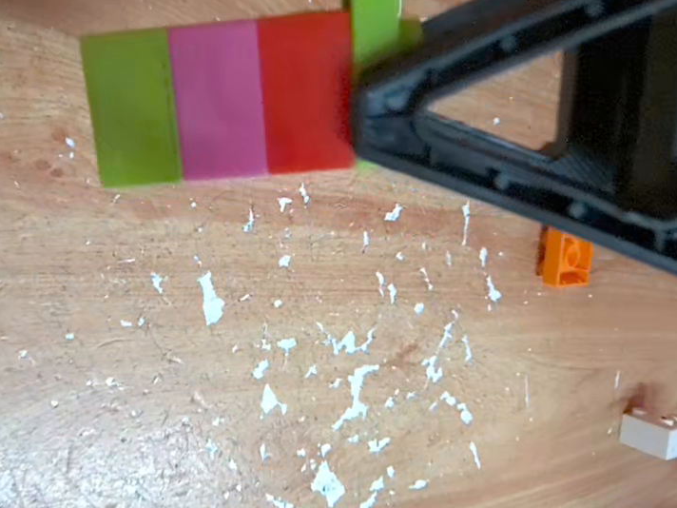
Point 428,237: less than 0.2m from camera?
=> no
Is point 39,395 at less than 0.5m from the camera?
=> yes
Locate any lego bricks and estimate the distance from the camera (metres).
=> 218,99, 0.14m
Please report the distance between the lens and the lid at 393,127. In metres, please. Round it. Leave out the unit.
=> can't see any lid
